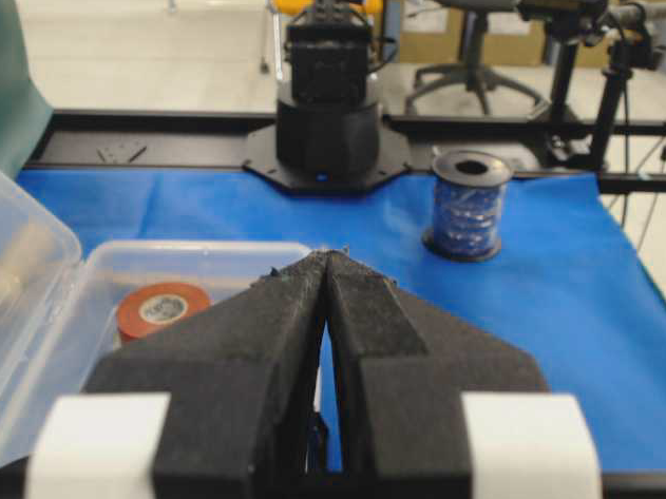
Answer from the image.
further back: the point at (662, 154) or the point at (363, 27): the point at (662, 154)
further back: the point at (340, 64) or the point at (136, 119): the point at (136, 119)
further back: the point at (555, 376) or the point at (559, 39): the point at (559, 39)
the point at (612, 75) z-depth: 770 mm
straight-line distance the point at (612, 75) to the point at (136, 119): 575 mm
